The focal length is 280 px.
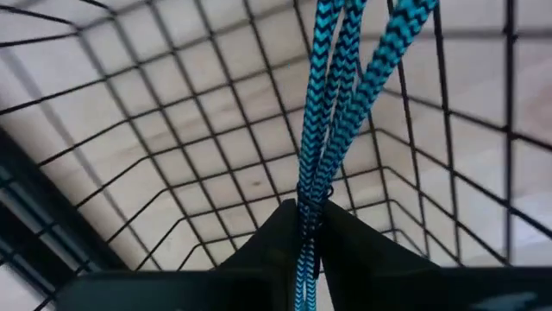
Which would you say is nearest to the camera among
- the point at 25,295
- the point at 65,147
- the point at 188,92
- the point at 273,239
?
the point at 273,239

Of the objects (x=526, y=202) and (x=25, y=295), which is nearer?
(x=526, y=202)

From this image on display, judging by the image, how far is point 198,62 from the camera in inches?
6.39

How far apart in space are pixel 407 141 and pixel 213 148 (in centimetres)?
12.7

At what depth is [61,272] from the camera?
0.224m

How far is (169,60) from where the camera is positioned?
16.2cm

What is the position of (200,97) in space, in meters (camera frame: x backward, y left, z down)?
(-0.172, 0.048, -0.038)

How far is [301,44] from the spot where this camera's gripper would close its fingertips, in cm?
9.4

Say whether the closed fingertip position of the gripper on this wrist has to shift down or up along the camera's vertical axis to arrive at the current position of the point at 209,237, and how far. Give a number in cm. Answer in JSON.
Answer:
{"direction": "down", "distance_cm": 4.4}

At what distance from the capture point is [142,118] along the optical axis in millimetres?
180

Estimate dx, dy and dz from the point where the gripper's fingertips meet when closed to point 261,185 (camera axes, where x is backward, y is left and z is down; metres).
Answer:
(-0.090, 0.022, 0.000)

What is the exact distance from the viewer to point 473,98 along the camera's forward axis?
0.537 feet

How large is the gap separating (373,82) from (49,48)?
0.190 metres

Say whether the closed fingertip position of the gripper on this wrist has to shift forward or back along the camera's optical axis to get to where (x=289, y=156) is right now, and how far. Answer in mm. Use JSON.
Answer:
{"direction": "forward", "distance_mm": 78}

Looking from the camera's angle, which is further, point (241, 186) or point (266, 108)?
point (241, 186)

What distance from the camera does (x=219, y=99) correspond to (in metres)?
0.172

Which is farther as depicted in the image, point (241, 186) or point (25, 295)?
point (25, 295)

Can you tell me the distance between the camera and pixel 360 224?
0.081 m

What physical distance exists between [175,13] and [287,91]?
7.5cm

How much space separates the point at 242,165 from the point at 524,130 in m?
0.179

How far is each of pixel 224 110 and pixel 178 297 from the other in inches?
5.84

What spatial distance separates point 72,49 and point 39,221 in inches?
5.15

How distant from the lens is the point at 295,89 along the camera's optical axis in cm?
16.7

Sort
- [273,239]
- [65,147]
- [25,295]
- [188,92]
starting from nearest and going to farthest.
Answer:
[273,239]
[188,92]
[65,147]
[25,295]

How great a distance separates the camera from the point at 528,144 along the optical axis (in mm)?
175

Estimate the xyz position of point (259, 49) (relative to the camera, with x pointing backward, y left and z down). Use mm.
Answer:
(-157, 11, -61)

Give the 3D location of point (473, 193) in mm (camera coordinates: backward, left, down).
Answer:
(-193, -136, 25)
